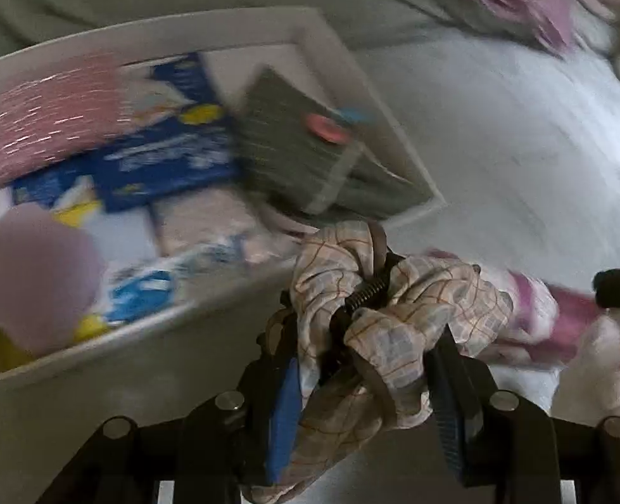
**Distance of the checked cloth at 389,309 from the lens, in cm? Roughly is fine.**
Approximately 11 centimeters.

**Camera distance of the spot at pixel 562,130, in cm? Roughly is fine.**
Approximately 37 centimeters.

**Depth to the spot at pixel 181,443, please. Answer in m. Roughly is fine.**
Approximately 0.07 meters.

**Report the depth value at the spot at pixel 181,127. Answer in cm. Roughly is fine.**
Approximately 22 centimeters.

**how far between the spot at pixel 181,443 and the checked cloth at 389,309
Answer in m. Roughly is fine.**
Approximately 0.07 meters.

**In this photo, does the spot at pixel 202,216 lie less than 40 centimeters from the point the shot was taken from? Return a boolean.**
True

